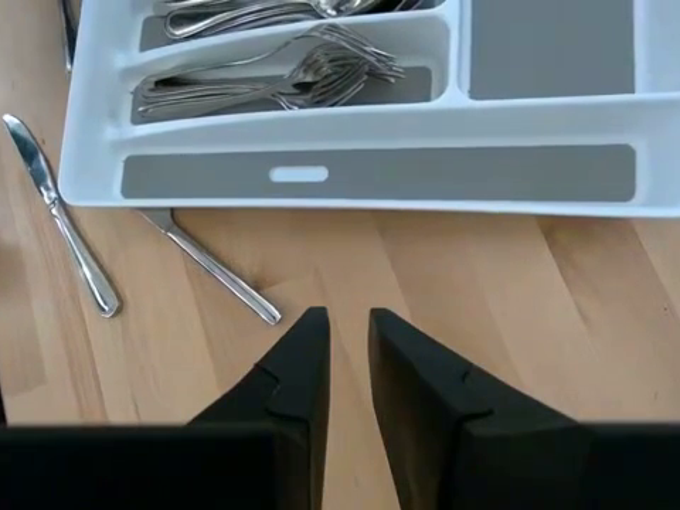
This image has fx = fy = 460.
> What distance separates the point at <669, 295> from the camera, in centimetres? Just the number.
27.8
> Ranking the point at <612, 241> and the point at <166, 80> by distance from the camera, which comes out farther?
point at <166, 80>
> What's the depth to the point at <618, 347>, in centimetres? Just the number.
27.9
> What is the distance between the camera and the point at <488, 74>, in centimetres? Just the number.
31.2
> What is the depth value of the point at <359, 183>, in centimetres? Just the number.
31.5
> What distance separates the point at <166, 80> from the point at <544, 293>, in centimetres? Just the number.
30.8
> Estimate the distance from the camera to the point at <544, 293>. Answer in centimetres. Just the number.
29.0
